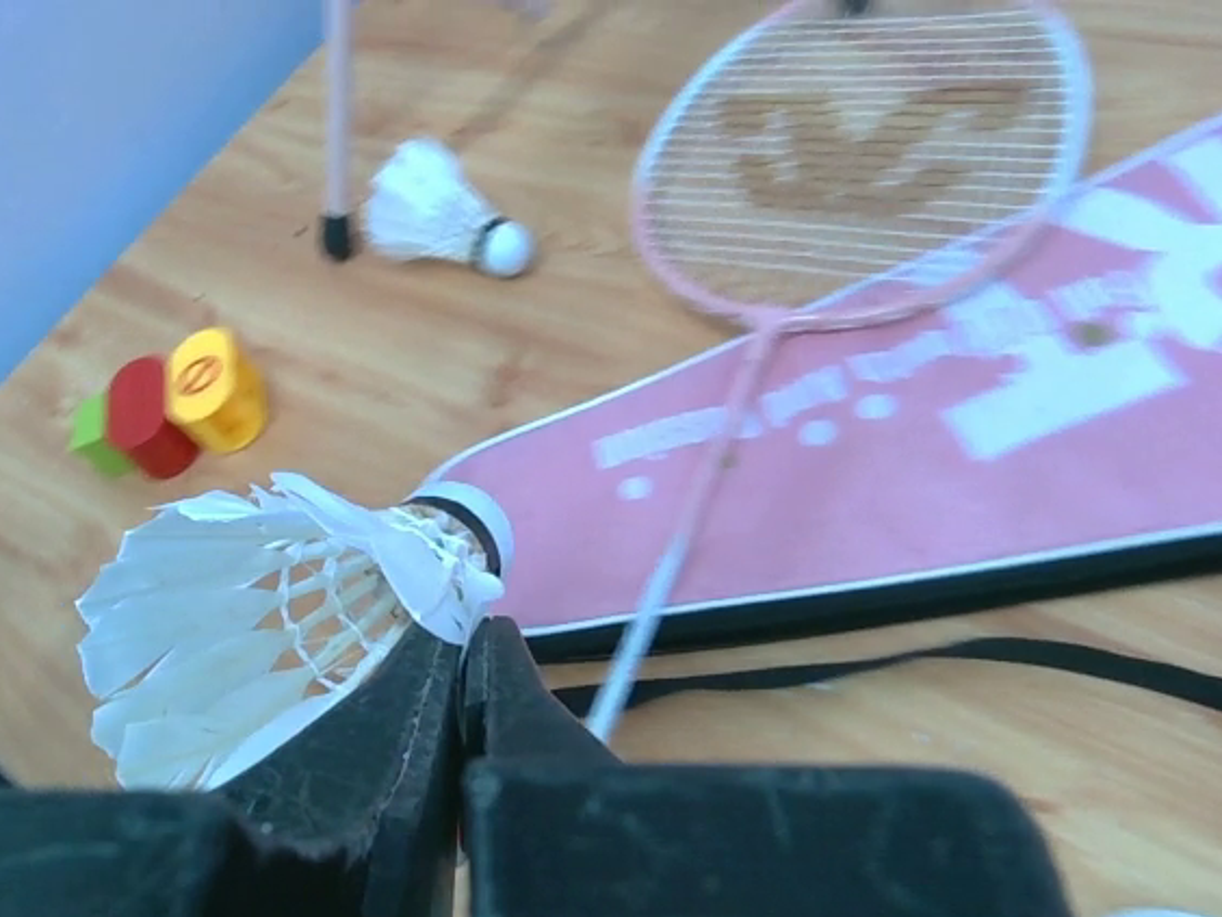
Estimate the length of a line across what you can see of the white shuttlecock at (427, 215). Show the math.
Real size ≈ 7.1 cm
Edges: (382, 169), (480, 270)
Size in pixels = √((480 - 382)² + (270 - 169)²) = 141 px
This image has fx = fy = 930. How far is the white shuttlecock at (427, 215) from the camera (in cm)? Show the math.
Depth = focal length · real size / size in pixels = 930 · 7.1 / 141 = 46.8 cm
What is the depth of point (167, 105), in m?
0.625
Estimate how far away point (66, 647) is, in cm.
45.8
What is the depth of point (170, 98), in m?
0.624
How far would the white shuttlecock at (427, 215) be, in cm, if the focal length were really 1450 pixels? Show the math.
Depth = focal length · real size / size in pixels = 1450 · 7.1 / 141 = 73.0 cm
